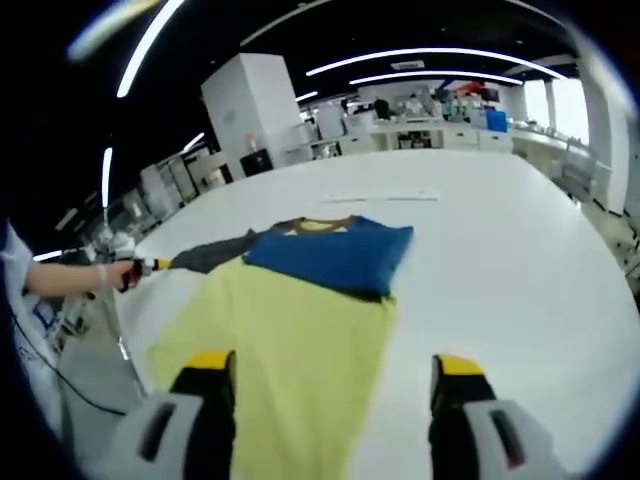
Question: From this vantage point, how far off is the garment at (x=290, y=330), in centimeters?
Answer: 23.5 cm

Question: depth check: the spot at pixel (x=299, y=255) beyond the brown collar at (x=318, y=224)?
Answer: no

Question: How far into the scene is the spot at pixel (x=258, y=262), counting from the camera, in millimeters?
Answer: 368 mm

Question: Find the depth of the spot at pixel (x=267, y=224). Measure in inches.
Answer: 20.5 in

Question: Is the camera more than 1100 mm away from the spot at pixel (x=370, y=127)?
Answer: yes

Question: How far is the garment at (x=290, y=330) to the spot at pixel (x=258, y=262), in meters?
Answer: 0.175 m

